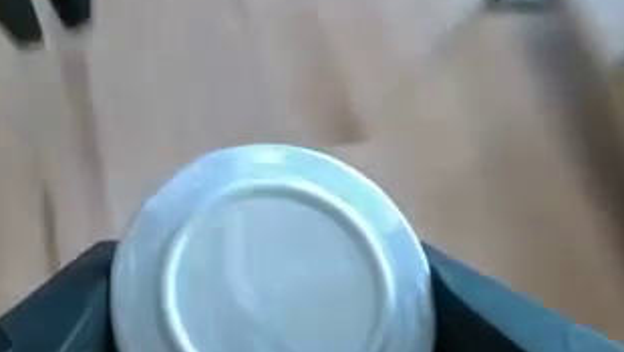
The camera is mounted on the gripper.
### What's the range from the camera to the white lid at (270, 302)?
Options: 8.0 inches | 3.3 inches | 5.1 inches | 12.5 inches
3.3 inches

### Is the distance from the camera to point (276, 105) greater than the distance to point (214, 212)?
Options: No | Yes
Yes

### Distance of point (387, 326) from the lens?
Options: 5.6 inches | 3.3 inches
3.3 inches

### Depth order question: does point (125, 57) come after point (463, 332) going away from the camera?
Options: No | Yes
Yes

### depth from camera for point (465, 236)
Options: 12.9 inches | 24.7 inches
12.9 inches

